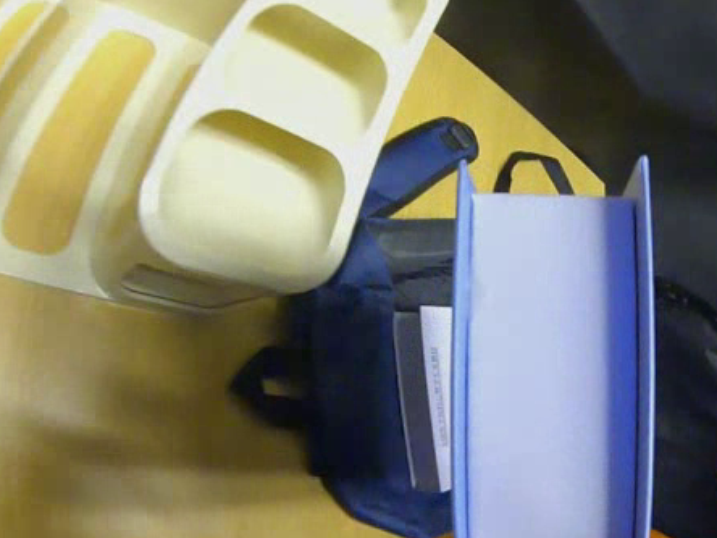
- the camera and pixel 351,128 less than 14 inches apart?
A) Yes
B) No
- A
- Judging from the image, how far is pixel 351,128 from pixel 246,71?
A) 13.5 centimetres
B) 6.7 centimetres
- B
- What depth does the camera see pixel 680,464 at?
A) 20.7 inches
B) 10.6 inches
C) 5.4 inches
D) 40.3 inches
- B
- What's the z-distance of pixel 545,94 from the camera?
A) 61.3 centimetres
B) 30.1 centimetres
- A
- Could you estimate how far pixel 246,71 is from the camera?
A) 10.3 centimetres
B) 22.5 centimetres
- B
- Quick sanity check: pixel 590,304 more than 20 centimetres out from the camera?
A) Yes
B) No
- B
